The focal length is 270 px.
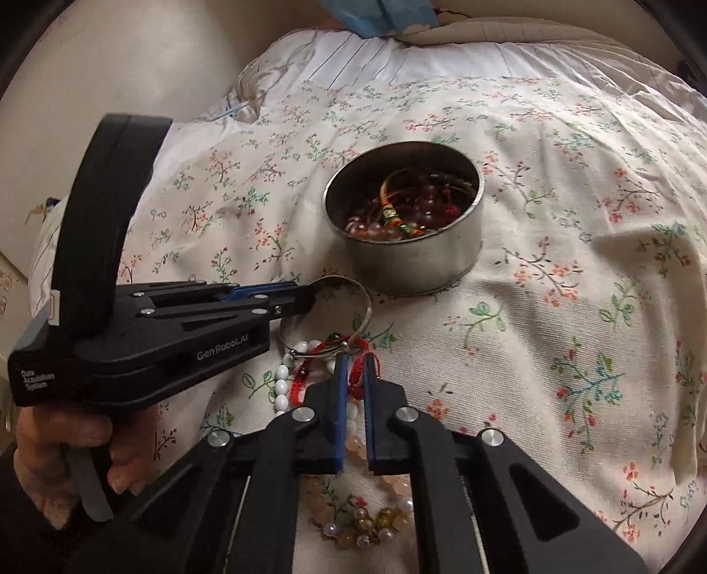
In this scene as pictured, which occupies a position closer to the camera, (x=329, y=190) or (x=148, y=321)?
(x=148, y=321)

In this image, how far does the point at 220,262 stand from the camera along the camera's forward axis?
0.794 ft

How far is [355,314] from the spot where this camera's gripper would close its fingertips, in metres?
0.043

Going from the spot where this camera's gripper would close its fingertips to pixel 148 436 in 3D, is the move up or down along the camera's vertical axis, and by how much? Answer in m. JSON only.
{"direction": "down", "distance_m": 0.076}

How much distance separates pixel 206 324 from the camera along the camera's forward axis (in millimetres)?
96

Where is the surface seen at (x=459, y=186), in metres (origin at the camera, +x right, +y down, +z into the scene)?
(0.068, -0.072, 0.158)

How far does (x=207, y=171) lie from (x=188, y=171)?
0.030 metres

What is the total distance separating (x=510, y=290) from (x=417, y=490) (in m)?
0.120

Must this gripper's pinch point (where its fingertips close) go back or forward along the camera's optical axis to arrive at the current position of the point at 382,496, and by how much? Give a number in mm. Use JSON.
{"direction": "back", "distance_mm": 29}

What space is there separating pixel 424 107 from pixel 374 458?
1.169ft

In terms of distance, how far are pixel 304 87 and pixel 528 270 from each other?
0.570m

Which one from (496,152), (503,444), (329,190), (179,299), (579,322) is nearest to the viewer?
(503,444)

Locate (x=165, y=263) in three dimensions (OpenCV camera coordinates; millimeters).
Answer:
(-201, -35, 237)

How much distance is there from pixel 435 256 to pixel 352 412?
0.090 meters

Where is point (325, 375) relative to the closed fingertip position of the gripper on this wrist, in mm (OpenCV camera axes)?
(-18, 8, 18)

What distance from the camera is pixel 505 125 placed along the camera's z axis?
0.647 ft

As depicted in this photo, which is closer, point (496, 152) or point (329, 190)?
point (329, 190)

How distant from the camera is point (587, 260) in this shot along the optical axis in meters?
0.121

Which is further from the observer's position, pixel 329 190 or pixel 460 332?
pixel 329 190

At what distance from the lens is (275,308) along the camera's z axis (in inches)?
5.72

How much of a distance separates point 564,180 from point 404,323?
0.555ft

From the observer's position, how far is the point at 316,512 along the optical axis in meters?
0.102

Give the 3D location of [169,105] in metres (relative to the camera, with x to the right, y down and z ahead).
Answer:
(-0.528, -0.545, 0.488)

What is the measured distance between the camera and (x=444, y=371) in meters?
0.125

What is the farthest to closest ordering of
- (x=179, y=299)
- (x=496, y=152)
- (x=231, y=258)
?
1. (x=231, y=258)
2. (x=496, y=152)
3. (x=179, y=299)

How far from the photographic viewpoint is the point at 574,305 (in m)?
0.113

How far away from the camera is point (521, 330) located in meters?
0.124
